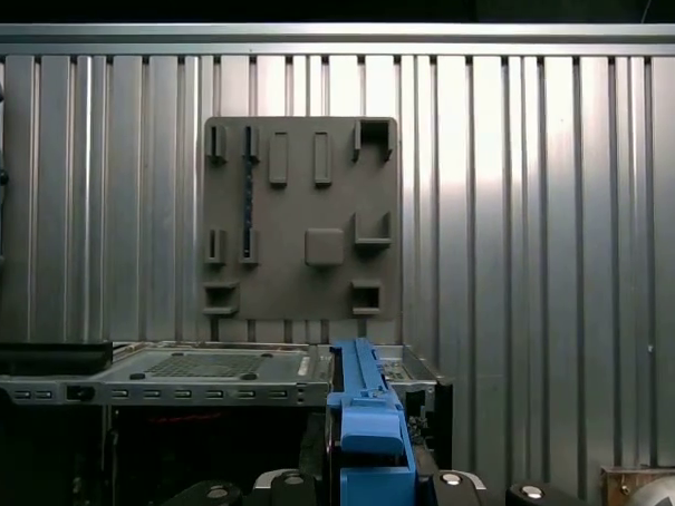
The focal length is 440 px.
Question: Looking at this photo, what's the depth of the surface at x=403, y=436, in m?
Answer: 0.13

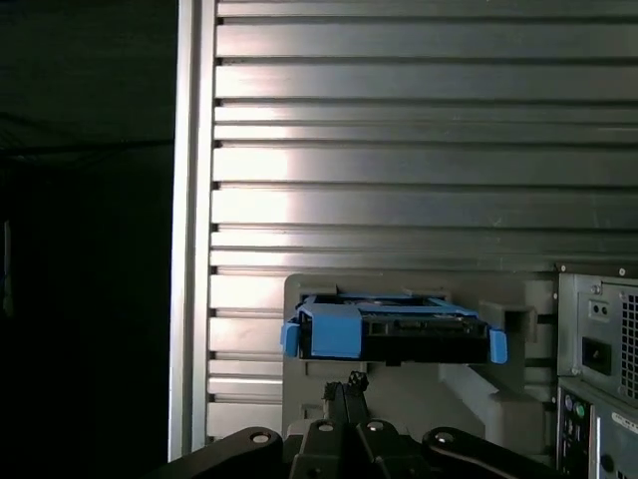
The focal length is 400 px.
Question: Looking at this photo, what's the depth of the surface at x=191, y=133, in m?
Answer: 0.37

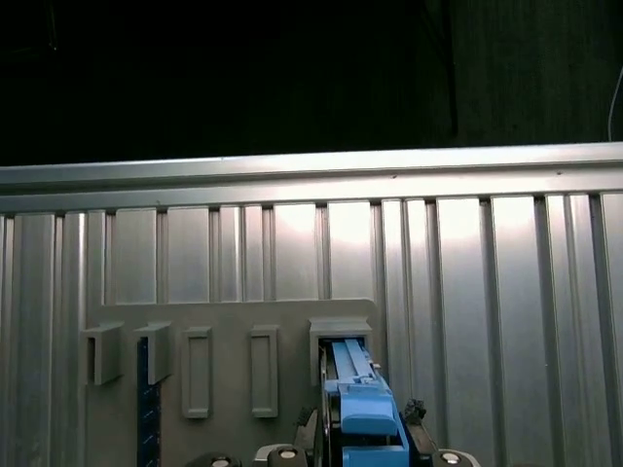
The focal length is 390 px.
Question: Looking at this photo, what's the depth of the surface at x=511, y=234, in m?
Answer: 0.28

